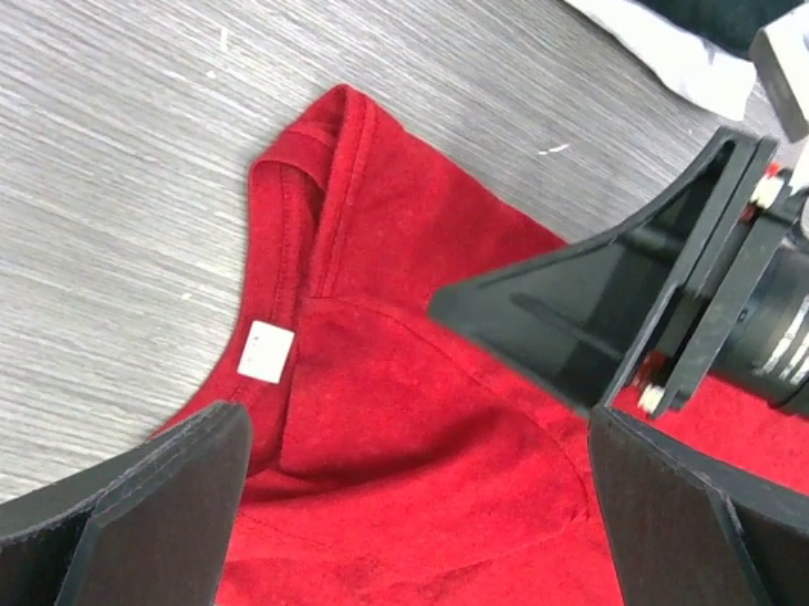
[request] Moving the white label at (268, 342) the least distance sideways to touch a side border, which border, left or right, would it touch?
[reply] left
[request] Assuming x increases rightward, does the white label at (268, 342) have a smaller x-coordinate than the image's centre pixel?
[reply] yes
